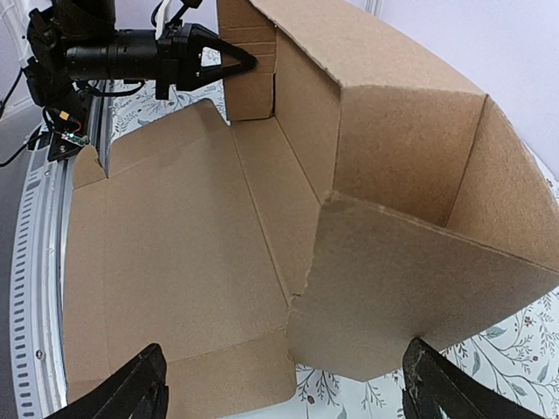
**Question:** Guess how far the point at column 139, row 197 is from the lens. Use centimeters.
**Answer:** about 32.6 centimeters

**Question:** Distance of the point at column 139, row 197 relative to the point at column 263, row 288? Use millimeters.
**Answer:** about 188 millimeters

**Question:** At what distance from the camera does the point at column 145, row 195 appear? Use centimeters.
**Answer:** about 32.6 centimeters

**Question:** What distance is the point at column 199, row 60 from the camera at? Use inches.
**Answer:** about 10.5 inches

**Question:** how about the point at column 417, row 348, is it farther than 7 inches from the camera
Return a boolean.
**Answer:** false

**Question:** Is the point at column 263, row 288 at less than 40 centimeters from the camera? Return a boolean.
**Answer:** true

